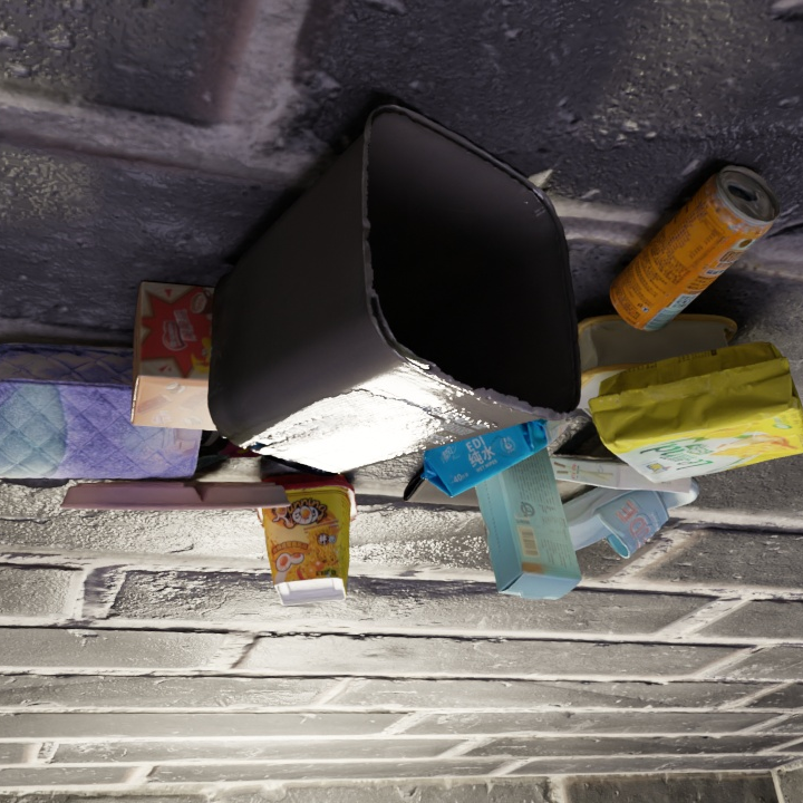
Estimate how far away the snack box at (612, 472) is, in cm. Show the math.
Edges: (553, 466), (691, 485)
Actual span ≈ 15.0 cm
Apparent span = √((691 - 553)² + (485 - 466)²) = 139 px
Focal length ≈ 1020 px
Depth = focal length × actual span / apparent span = 1020 × 15.0 / 139 = 110.1 cm
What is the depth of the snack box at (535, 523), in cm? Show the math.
Edges: (516, 464), (552, 599)
Actual span ≈ 14.9 cm
Apparent span = √((552 - 516)² + (599 - 464)²) = 140 px
Depth = focal length × actual span / apparent span = 1020 × 14.9 / 140 = 108.6 cm
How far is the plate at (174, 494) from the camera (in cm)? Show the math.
Edges: (64, 495), (286, 495)
Actual span ≈ 22.6 cm
Apparent span = 286 - 64 = 222 px
Depth = focal length × actual span / apparent span = 1020 × 22.6 / 222 = 103.8 cm
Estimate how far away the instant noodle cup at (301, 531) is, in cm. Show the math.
Edges: (305, 474), (305, 604)
Actual span ≈ 14.7 cm
Apparent span = 604 - 474 = 130 px
Depth = focal length × actual span / apparent span = 1020 × 14.7 / 130 = 115.3 cm
